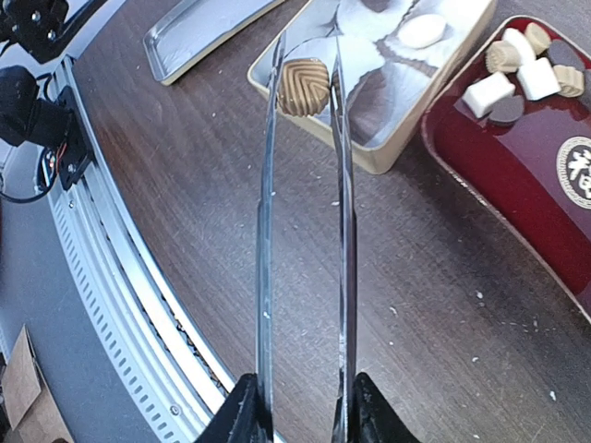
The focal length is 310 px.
the white cube at pixel (536, 76) left or right of hand	right
remaining stroke from the fingertips to the white cube at pixel (536, 76)	131 mm
fingertip plane to the red tray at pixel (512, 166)	121 mm
finger alignment to the red tray	right by 147 mm and up by 47 mm
end effector to the round tan chocolate at pixel (305, 87) axial	85 mm
